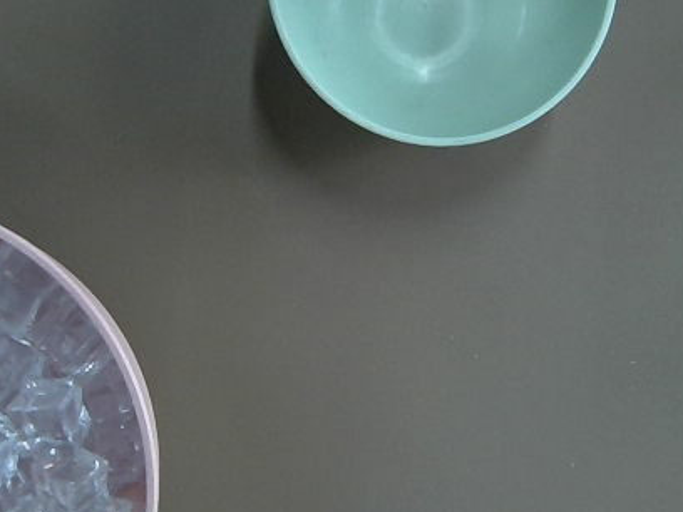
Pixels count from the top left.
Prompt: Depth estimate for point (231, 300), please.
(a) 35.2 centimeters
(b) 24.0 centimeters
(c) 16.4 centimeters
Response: (a) 35.2 centimeters

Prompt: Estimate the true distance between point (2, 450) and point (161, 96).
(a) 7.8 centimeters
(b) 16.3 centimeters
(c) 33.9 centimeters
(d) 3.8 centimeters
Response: (b) 16.3 centimeters

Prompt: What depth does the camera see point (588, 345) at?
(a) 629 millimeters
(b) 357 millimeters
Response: (b) 357 millimeters

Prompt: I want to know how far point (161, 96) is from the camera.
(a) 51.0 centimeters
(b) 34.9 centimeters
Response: (b) 34.9 centimeters

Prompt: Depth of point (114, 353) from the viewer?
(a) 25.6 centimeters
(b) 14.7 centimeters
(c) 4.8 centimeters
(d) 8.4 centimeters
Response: (a) 25.6 centimeters

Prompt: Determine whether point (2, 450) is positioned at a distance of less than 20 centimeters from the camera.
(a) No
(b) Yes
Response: (a) No

